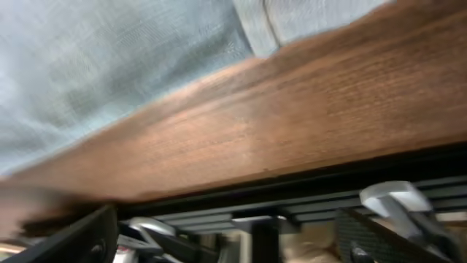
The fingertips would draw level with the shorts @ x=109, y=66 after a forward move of 2.3 cm.
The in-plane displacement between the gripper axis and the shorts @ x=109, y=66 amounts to 4.8 cm to the left and 5.6 cm up.
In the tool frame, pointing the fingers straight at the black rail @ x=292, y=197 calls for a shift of 4.2 cm to the right and 3.8 cm down.
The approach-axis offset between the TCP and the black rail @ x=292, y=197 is 5.7 cm.
